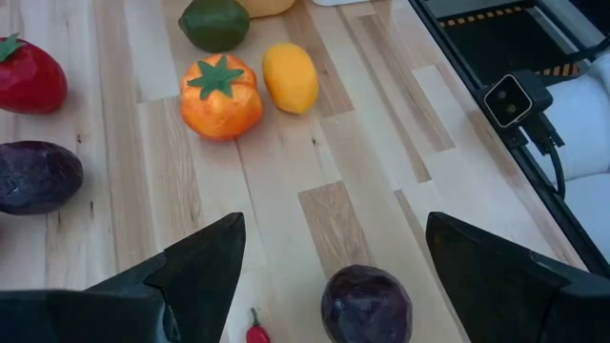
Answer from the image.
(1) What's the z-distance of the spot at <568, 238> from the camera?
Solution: 11.3 inches
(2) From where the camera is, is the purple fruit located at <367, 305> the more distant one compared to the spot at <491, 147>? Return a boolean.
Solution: False
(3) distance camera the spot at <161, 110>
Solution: 12.6 inches
